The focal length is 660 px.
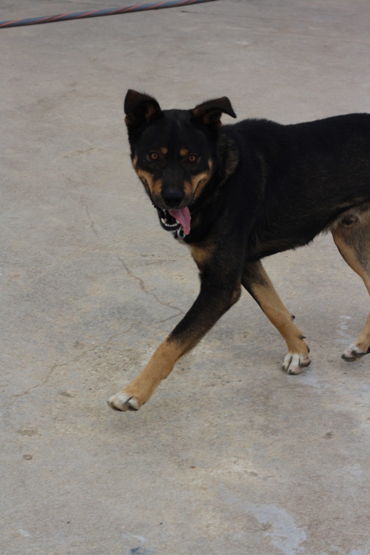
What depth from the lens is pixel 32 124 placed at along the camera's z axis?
254 inches

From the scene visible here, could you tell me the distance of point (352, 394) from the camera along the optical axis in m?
3.36

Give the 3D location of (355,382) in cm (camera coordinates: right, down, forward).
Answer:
(89, 55, 346)

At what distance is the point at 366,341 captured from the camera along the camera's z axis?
11.8 feet

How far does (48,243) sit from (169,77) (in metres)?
3.69

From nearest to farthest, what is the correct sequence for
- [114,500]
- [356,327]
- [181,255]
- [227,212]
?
[114,500]
[227,212]
[356,327]
[181,255]

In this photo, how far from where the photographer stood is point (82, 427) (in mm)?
3121

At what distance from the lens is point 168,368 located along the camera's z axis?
319 cm

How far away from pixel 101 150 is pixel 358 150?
300 cm

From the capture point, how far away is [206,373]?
3535 mm

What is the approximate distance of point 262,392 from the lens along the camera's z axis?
133 inches

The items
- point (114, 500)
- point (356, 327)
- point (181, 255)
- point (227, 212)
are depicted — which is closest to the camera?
point (114, 500)

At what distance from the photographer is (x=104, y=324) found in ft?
12.9

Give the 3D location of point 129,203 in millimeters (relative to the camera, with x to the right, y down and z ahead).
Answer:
(-442, -589, 5273)

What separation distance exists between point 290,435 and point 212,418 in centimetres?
38

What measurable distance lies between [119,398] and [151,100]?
1425 mm

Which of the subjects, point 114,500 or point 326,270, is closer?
point 114,500

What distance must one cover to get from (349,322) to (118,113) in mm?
3707

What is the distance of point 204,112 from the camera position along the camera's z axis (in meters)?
3.24

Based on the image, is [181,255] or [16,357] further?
[181,255]

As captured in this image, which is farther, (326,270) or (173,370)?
(326,270)

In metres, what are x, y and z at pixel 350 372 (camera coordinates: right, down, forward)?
(0.89, 0.51, 3.56)

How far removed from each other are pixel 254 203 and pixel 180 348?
2.78 ft
